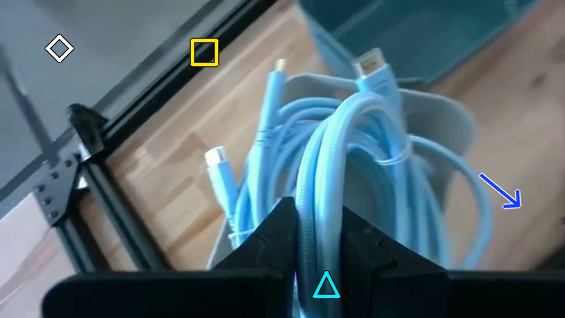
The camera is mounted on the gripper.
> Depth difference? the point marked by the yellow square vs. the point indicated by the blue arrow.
The point marked by the yellow square sits 9.8 cm further back.
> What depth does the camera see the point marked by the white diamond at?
That's 166.4 cm.
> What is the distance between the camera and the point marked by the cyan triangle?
Looks like 8.0 cm.
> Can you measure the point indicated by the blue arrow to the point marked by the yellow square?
I'd say 34.6 cm.
